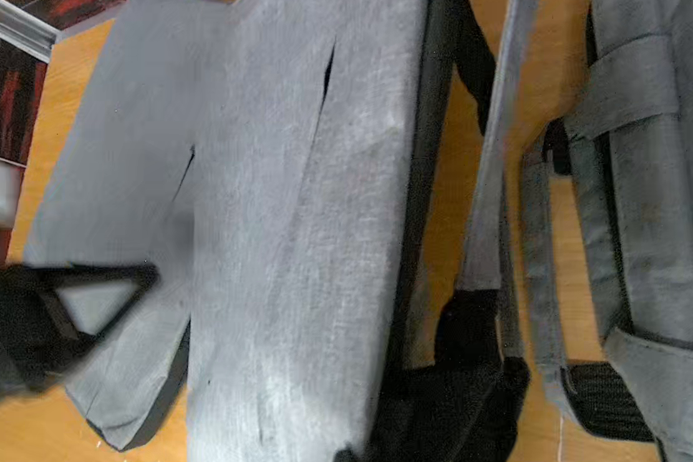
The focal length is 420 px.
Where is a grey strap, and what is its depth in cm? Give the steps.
Pixel: (633, 83)
Endpoints: (608, 53), (630, 123)
Span in pixels = √((630 − 608)² + (123 − 53)²) = 73 px
Real span ≈ 3.8 cm
Depth = focal length × real span ÷ span in pixels = 420 × 3.8 ÷ 73 = 21.9 cm
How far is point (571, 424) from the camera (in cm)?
23.3
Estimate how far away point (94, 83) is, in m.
0.502
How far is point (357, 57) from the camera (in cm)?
12.7
